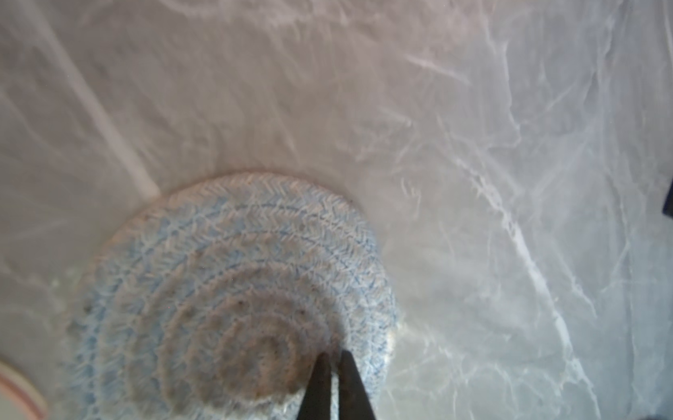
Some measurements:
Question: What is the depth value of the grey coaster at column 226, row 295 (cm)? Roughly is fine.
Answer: About 8 centimetres.

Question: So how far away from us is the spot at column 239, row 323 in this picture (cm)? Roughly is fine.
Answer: About 9 centimetres.

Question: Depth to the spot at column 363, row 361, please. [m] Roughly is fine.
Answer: About 0.10 metres.

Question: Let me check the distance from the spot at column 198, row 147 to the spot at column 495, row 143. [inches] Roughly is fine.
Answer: About 4 inches.

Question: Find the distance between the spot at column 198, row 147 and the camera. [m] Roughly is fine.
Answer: About 0.08 metres.

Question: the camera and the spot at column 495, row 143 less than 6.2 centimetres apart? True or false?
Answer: False.

